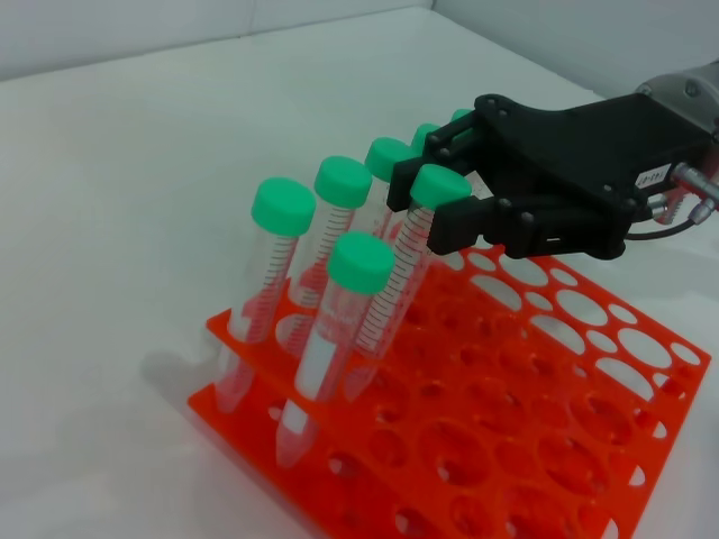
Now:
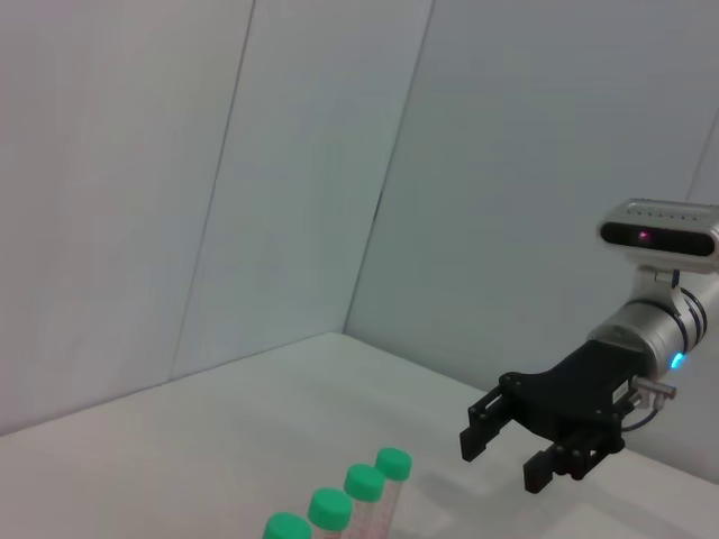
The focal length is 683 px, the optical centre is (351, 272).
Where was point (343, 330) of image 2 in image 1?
[432, 5]
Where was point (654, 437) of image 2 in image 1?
out of view
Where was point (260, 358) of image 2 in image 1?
[343, 24]
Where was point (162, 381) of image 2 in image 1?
[242, 32]
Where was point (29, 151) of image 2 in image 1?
out of view
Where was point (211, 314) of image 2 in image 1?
out of view
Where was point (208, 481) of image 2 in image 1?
[292, 133]
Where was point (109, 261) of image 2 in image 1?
out of view
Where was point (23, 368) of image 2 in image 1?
out of view
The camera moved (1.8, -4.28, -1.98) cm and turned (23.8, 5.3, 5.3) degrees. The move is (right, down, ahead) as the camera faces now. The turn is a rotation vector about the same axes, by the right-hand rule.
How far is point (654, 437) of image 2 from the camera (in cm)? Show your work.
Match in image 1: out of view, so can't triangulate
Estimated depth ~ 86.3 cm
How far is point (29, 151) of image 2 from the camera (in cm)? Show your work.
Match in image 1: out of view, so can't triangulate
Estimated depth ~ 46.9 cm
